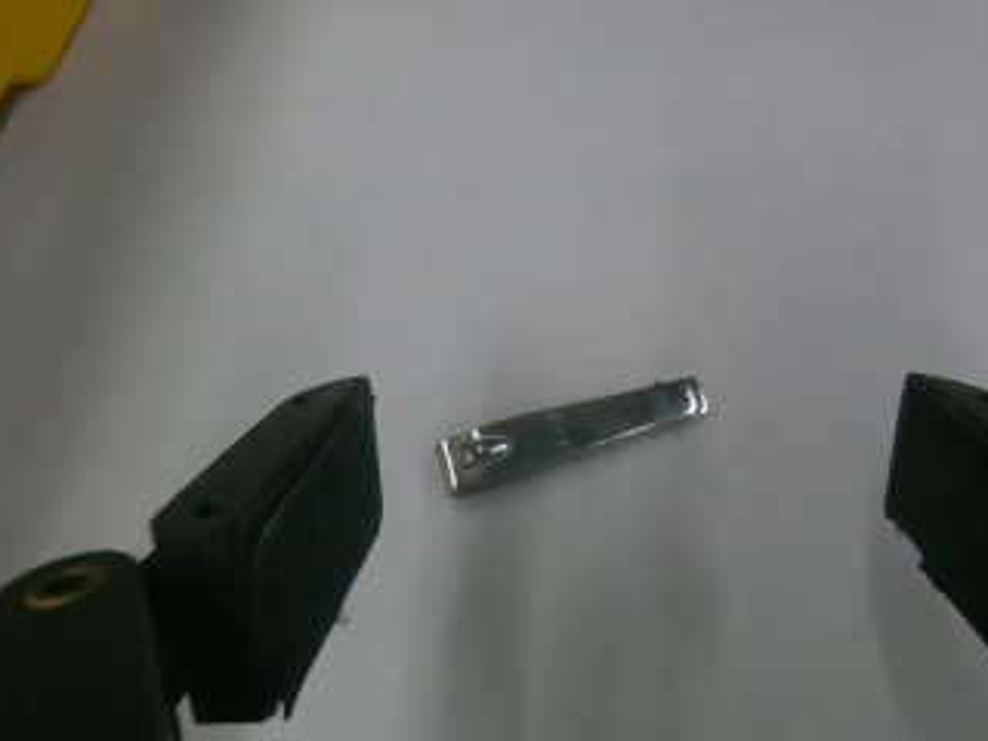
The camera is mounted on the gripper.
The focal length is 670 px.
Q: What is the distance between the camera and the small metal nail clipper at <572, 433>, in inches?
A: 5.6 inches
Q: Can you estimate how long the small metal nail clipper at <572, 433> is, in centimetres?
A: 5.9 centimetres
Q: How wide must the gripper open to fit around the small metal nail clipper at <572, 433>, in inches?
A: 0.4 inches
